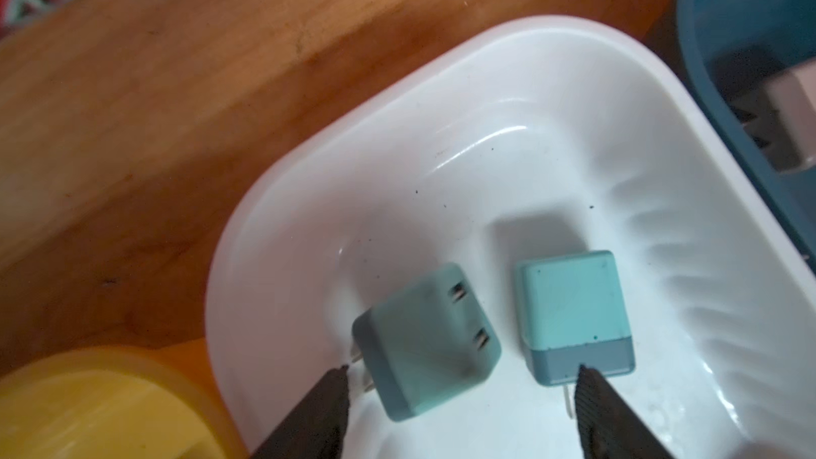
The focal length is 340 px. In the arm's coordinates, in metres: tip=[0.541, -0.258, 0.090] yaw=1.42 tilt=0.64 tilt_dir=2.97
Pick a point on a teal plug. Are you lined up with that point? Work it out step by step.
Teal plug: at (571, 314)
Going straight down, the gripper lands at: (456, 351)
Offset right in the image ≈ 0.046 m
Offset up in the image ≈ 0.012 m
Image right, in the arm's axes = (cos(yaw), sin(yaw)) = (cos(1.42), sin(1.42)) = (0.150, 0.989)
Image up, in the arm's axes = (-sin(yaw), cos(yaw)) = (-0.989, 0.150)
Move = offset right · image right + offset up · image up = 0.046 · (0.150, 0.989) + 0.012 · (-0.989, 0.150) = (-0.005, 0.047) m
New position = tip + move = (0.541, -0.258) + (-0.005, 0.047) = (0.536, -0.211) m
Length of the move = √((-0.005)² + 0.047²) = 0.047 m
Lined up (within 0.02 m)? 0.047 ≥ 0.02, so no
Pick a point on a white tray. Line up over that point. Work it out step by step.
White tray: at (541, 146)
Going straight down, the gripper lands at: (456, 351)
Offset right in the image ≈ 0.042 m
Offset up in the image ≈ 0.083 m
Image right, in the arm's axes = (cos(yaw), sin(yaw)) = (cos(1.42), sin(1.42)) = (0.150, 0.989)
Image up, in the arm's axes = (-sin(yaw), cos(yaw)) = (-0.989, 0.150)
Move = offset right · image right + offset up · image up = 0.042 · (0.150, 0.989) + 0.083 · (-0.989, 0.150) = (-0.076, 0.054) m
New position = tip + move = (0.541, -0.258) + (-0.076, 0.054) = (0.465, -0.204) m
Length of the move = √((-0.076)² + 0.054²) = 0.093 m
Already lined up (within 0.02 m)? 0.093 ≥ 0.02, so no
